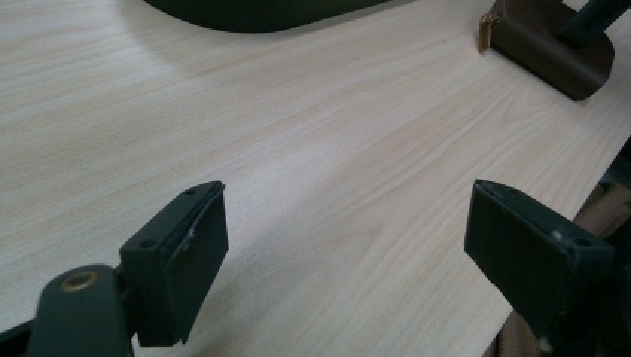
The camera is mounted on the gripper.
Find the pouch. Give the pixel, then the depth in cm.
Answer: (554, 45), 25 cm
